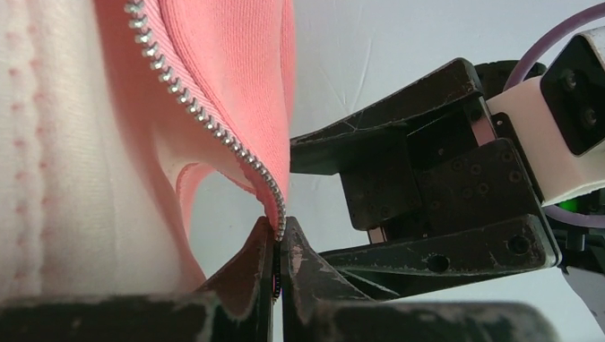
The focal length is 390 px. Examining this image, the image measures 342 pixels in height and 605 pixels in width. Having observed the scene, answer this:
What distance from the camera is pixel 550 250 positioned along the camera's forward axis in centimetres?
15.9

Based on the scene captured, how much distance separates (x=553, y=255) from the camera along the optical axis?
160mm

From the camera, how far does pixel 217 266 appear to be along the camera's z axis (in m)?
0.530

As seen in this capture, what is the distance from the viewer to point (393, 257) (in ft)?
0.567

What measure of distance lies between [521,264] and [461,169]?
0.053 meters

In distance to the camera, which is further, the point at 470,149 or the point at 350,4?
the point at 350,4

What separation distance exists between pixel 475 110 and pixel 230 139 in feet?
0.444

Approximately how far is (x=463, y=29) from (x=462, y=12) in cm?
2.0

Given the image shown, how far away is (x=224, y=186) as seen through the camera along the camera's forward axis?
1.631 ft

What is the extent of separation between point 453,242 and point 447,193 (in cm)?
3.4

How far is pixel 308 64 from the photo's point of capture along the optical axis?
1.530 ft

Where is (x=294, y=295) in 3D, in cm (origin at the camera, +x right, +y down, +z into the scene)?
(-0.2, 2.5, 7.6)

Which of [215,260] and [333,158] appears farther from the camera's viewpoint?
[215,260]

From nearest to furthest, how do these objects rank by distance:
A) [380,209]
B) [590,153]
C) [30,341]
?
[30,341] → [590,153] → [380,209]

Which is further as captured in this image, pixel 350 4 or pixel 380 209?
pixel 350 4

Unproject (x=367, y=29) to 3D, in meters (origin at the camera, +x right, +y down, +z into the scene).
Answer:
(0.076, -0.168, 0.464)

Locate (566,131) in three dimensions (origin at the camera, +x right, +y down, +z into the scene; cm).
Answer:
(11.7, -1.8, 17.7)

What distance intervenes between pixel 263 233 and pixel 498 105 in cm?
14.4

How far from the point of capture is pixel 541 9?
48.8cm

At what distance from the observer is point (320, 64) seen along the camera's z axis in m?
0.468

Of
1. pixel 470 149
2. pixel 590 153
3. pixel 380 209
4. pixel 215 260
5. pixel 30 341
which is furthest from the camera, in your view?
pixel 215 260

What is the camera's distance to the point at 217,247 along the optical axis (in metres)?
0.521

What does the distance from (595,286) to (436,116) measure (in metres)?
0.200
